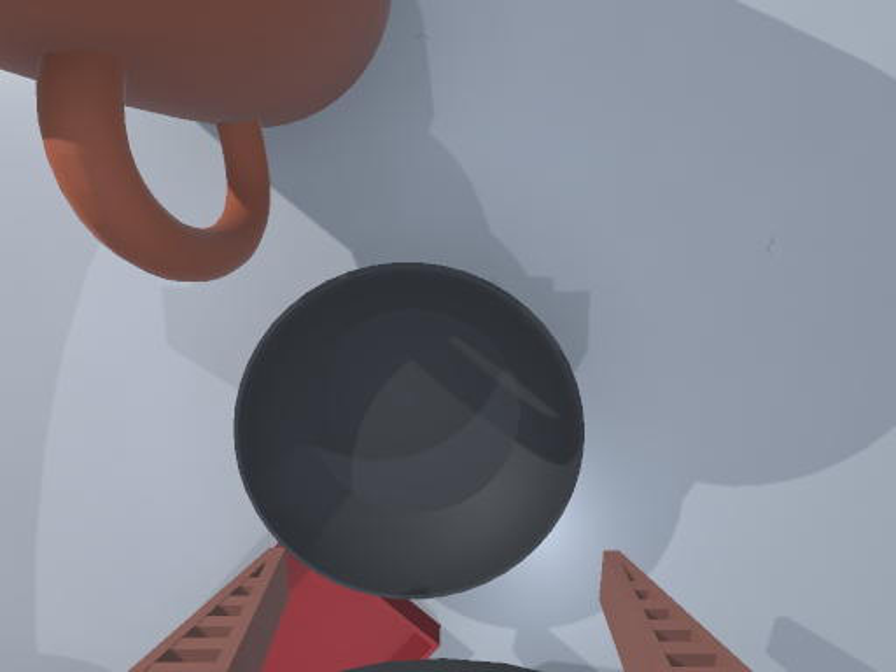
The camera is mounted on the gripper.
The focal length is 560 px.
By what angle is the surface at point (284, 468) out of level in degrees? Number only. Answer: 55
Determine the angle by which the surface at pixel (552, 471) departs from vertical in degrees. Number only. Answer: 27
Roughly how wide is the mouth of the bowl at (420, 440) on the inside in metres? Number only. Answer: 0.09
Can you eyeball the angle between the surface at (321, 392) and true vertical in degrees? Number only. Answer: 89
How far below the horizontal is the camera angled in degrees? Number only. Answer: 81
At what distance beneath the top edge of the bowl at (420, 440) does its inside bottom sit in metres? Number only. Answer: 0.02
